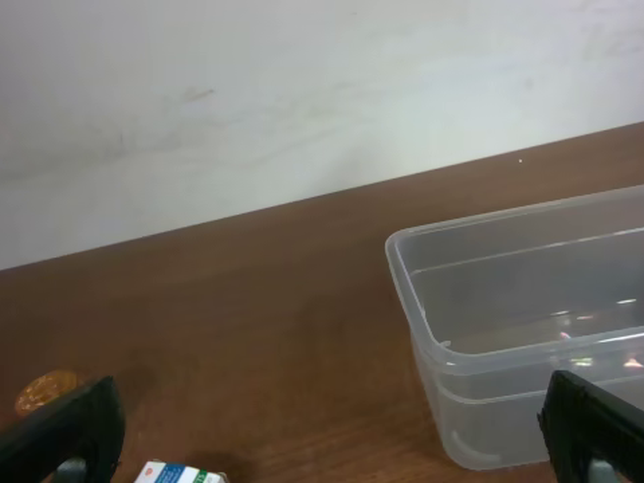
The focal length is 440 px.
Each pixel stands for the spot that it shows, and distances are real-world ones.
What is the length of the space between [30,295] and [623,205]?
61.7 cm

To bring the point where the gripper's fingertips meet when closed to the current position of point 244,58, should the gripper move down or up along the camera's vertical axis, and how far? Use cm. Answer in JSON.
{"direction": "up", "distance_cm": 26.9}

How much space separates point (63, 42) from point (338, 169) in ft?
1.235

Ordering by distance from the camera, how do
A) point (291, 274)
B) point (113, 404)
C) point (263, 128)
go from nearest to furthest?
point (113, 404)
point (291, 274)
point (263, 128)

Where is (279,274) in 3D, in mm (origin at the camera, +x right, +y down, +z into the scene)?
(-46, 36, 479)

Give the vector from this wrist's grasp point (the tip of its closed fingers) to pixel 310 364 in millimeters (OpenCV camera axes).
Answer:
(-11, 64, 253)

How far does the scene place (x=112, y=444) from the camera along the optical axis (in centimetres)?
9.3

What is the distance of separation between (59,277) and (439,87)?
0.573 m

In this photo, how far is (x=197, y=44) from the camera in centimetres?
54.6

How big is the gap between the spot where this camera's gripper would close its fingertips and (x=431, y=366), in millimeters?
124

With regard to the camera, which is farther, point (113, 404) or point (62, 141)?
point (62, 141)

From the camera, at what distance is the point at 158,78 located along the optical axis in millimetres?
554

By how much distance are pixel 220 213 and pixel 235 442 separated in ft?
1.330

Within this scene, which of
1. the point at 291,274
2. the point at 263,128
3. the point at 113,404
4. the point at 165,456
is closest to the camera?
the point at 113,404

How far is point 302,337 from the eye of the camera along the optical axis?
1.245ft

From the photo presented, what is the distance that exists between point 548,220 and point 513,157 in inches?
15.96

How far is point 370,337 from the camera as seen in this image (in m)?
0.364

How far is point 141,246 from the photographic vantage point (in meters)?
0.605

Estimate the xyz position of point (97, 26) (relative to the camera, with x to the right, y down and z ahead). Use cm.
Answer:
(-26.4, -25.3, 51.8)

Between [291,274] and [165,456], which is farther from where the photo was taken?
[291,274]

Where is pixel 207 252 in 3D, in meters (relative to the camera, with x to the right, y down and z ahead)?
(-0.144, 0.014, 0.554)

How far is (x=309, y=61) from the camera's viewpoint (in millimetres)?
576

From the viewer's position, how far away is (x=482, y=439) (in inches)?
9.10

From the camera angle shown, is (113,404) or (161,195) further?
(161,195)

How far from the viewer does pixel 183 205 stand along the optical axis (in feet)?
2.082

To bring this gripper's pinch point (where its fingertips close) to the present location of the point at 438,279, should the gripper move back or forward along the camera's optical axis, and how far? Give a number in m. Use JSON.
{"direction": "forward", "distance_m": 0.220}

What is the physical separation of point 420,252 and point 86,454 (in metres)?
0.248
